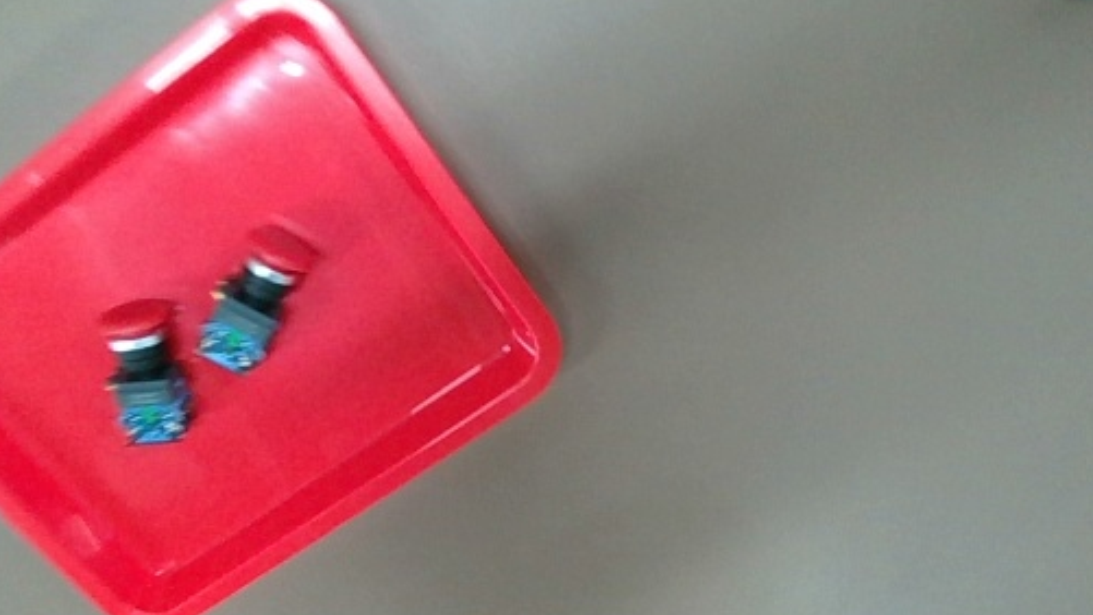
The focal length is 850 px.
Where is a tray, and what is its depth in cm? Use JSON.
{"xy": [417, 336], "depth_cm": 50.2}
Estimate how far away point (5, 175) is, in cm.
46.4
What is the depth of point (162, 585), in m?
0.544
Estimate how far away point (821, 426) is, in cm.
53.3
